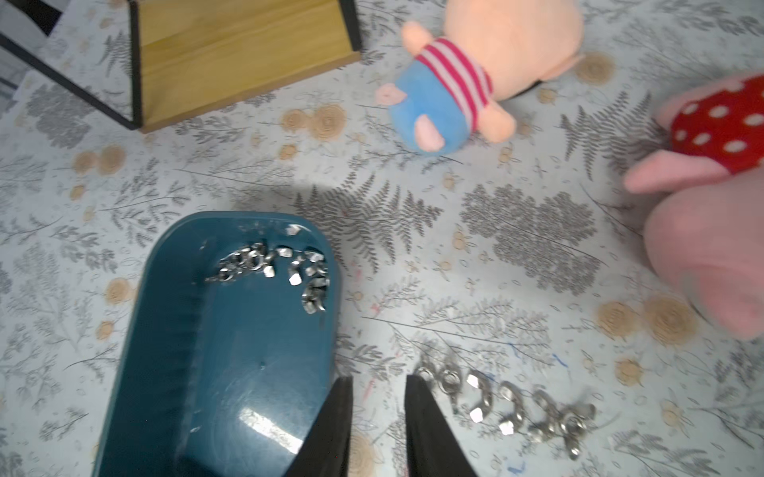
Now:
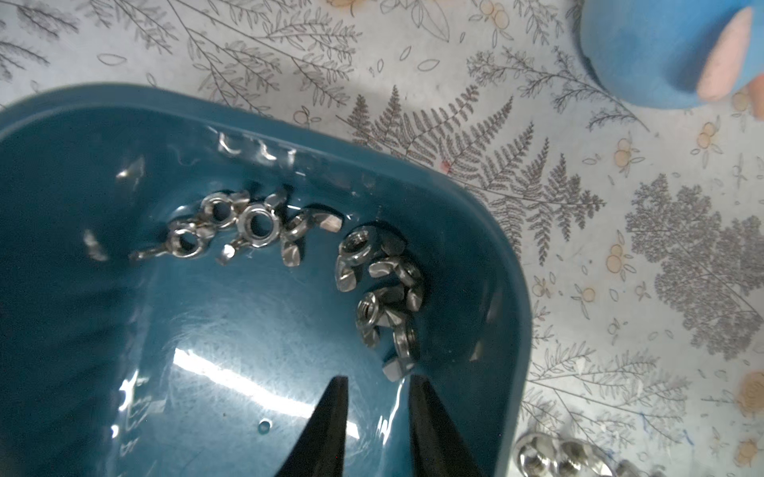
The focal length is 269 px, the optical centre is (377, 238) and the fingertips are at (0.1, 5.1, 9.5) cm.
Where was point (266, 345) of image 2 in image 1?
[260, 318]
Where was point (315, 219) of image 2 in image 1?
[278, 252]
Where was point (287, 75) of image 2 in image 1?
[266, 193]
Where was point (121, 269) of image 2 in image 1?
[199, 287]
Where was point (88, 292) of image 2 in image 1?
[187, 297]
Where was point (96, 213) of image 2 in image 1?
[193, 266]
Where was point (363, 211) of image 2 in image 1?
[300, 243]
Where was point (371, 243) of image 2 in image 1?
[305, 258]
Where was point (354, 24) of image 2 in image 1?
[293, 164]
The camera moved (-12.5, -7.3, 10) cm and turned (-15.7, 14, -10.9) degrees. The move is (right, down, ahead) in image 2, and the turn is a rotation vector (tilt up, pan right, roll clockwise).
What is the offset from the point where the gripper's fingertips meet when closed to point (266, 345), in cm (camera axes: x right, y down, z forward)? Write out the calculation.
In image 1: (260, 318)
Lens distortion: small
Without the rotation = (260, 318) rotated by (15.7, -14, 10.9) degrees = (169, 216)
Parallax in y = 216 - 345 = -129 px
Pixels from centre = 216 - 238 = -22 px
Depth = (focal length · move down - pixels from centre · move ahead) / parallax = (269 · (-7.3) - (-22) · 10) / (-129) = (-1963.7 - (-220)) / (-129) = -1743.7 / (-129) = 13.5 cm
Right of the camera ≈ -5.6 cm
Down from the camera ≈ 5.0 cm
From the fingertips = (right, down, depth) - fingertips = (-5.6, 5.0, 13.5) - (0.1, 5.1, 9.5) = (-5.7, -0.1, 4.0) cm
Between the fingers? no
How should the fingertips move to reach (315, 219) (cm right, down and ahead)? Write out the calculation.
In image 1: (278, 252)
Lens distortion: small
Without the rotation = (278, 252) rotated by (15.7, -14, 10.9) degrees = (195, 144)
Parallax in x = 195 - 315 = -120 px
Pixels from centre = 195 - 377 = -182 px
Depth = (focal length · move right - pixels from centre · move ahead) / parallax = (269 · (-12.5) - (-182) · 10) / (-120) = (-3362.5 - (-1820)) / (-120) = -1542.5 / (-120) = 12.9 cm
Right of the camera = (x - centre x) · depth / focal length = (315 - 377) · 12.9 / 269 = -3.0 cm
Down from the camera = (y - centre y) · depth / focal length = (219 - 238) · 12.9 / 269 = -0.9 cm
From the fingertips = (right, down, depth) - fingertips = (-3.0, -0.9, 12.9) - (0.1, 5.1, 9.5) = (-3.1, -6.0, 3.4) cm
Between the fingers? no
